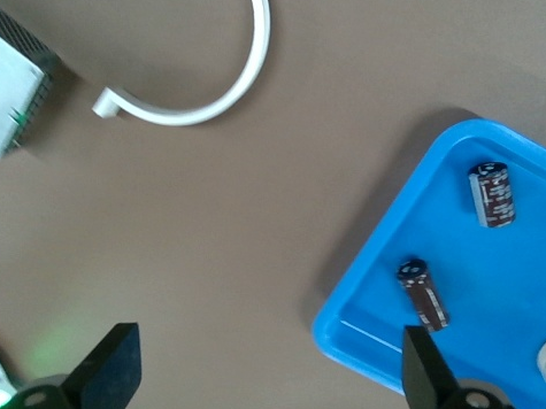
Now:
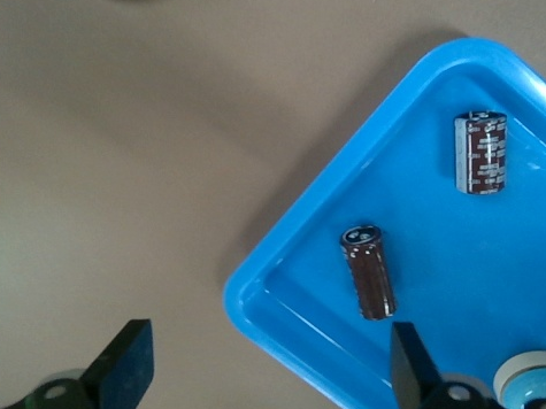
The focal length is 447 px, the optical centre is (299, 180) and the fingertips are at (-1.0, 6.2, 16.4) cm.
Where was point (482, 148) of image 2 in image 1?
[493, 195]
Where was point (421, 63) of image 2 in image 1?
[435, 144]
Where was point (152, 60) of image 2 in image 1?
[228, 166]
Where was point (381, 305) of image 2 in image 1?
[437, 319]
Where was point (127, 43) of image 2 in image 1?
[206, 157]
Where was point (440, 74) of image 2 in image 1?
[451, 148]
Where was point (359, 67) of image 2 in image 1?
[387, 145]
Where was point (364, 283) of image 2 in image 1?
[421, 305]
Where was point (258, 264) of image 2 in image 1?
[336, 304]
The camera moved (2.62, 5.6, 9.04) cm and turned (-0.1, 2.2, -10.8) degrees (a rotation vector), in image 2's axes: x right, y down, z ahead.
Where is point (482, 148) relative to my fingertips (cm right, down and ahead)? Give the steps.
Match in image 1: (493, 195)
Lens distortion: small
Without the rotation = (493, 195) rotated by (0.1, -2.2, 10.8) degrees = (467, 228)
Disparity in y = 228 - 148 = 80 px
Pixels from centre = 228 - 180 = 48 px
Depth = (focal length * move down - pixels from centre * move ahead) / disparity = (447 * 5.6 - 48 * 9.04) / 80 = (2503.2 - 433.92) / 80 = 2069.28 / 80 = 25.9 cm
Right of the camera = (x - centre x) * depth / focal length = (482 - 299) * 25.9 / 447 = 10.6 cm
Down from the camera = (y - centre y) * depth / focal length = (148 - 180) * 25.9 / 447 = -1.9 cm
From the fingertips = (right, down, depth) - fingertips = (10.6, -1.9, 25.9) - (-1.0, 6.2, 16.4) = (11.6, -8.1, 9.5) cm
Would the fingertips close on that exact spot? no
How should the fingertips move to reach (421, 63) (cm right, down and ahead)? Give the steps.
Match in image 1: (435, 144)
Lens distortion: small
Without the rotation = (435, 144) rotated by (0.1, -2.2, 10.8) degrees = (421, 168)
Disparity in y = 168 - 63 = 105 px
Pixels from centre = 168 - 180 = -12 px
Depth = (focal length * move down - pixels from centre * move ahead) / disparity = (447 * 5.6 - (-12) * 9.04) / 105 = (2503.2 - (-108.48)) / 105 = 2611.68 / 105 = 24.9 cm
Right of the camera = (x - centre x) * depth / focal length = (421 - 299) * 24.9 / 447 = 6.8 cm
Down from the camera = (y - centre y) * depth / focal length = (63 - 180) * 24.9 / 447 = -6.5 cm
From the fingertips = (right, down, depth) - fingertips = (6.8, -6.5, 24.9) - (-1.0, 6.2, 16.4) = (7.8, -12.7, 8.5) cm
Would the fingertips close on that exact spot? no
